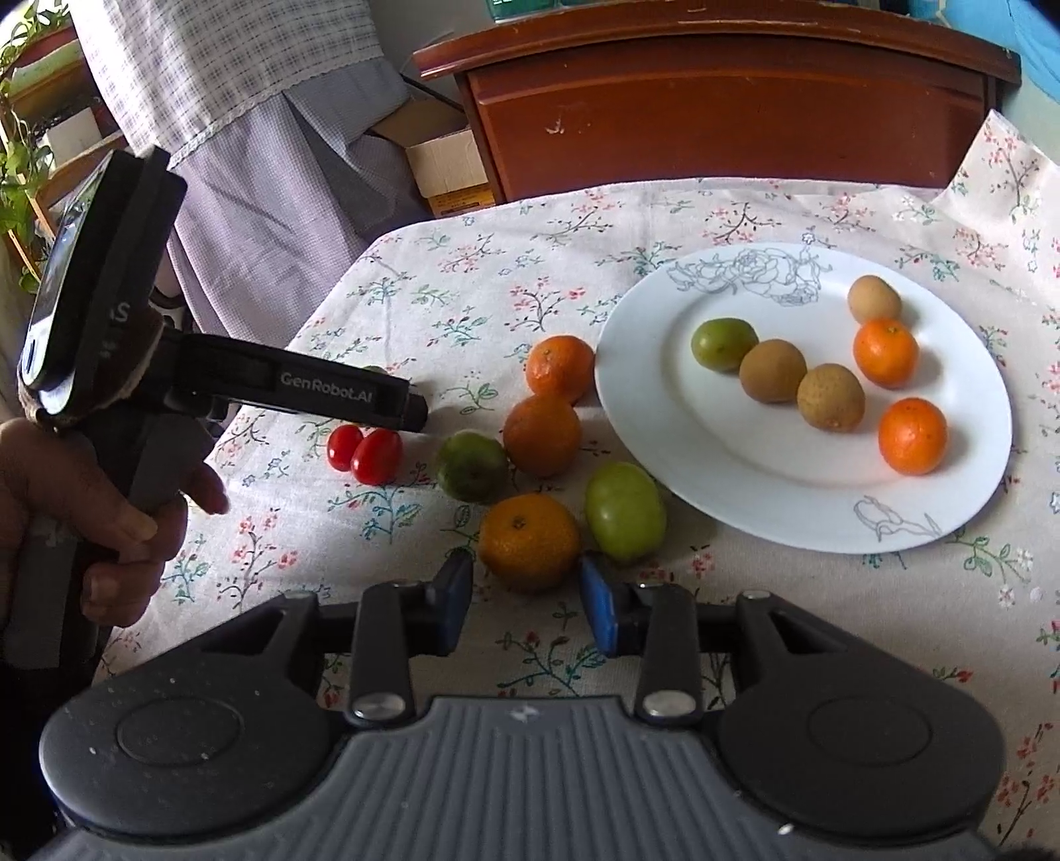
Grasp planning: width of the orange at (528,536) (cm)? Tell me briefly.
For the orange at (528,536), the width is 3.3 cm.
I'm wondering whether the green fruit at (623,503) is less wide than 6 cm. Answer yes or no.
yes
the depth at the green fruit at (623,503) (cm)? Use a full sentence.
The image puts the green fruit at (623,503) at a depth of 16.0 cm.
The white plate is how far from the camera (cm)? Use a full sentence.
From the lens, the white plate is about 17.3 cm away.
